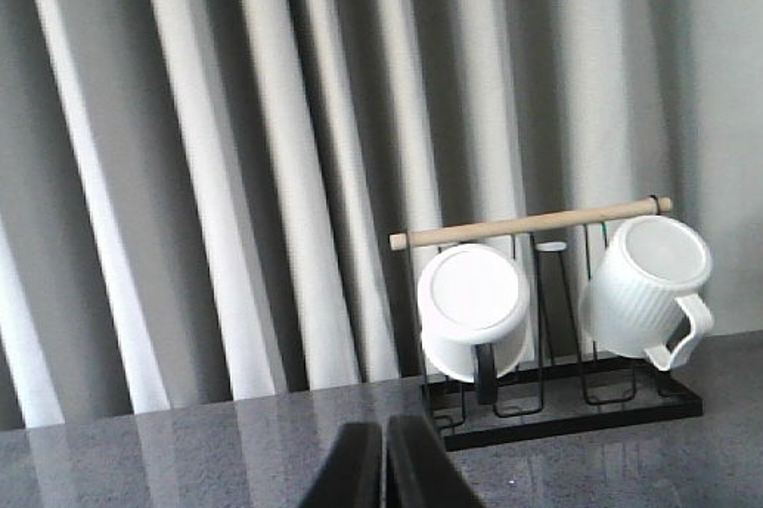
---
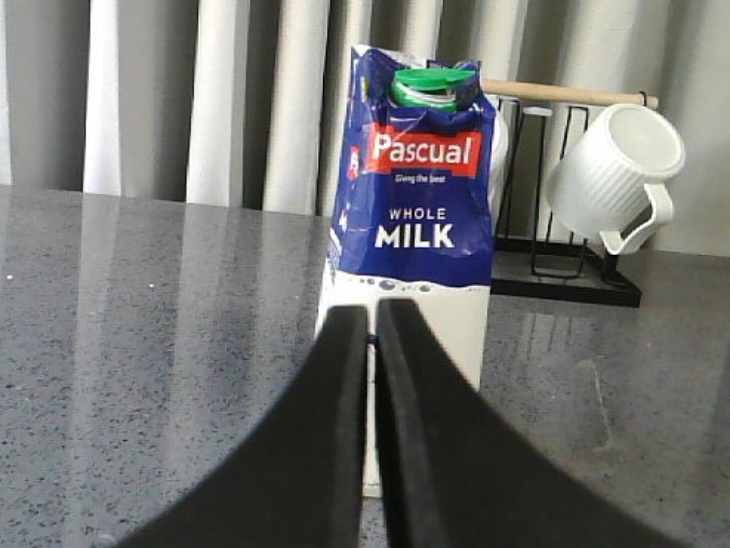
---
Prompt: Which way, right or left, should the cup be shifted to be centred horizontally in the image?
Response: left

